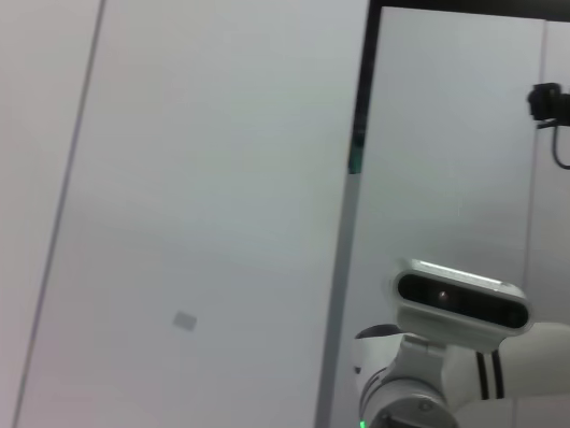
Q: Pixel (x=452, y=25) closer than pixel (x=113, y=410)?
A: No
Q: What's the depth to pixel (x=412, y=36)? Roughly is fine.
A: Roughly 1552 millimeters
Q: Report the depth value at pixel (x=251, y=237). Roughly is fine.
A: Roughly 937 millimeters
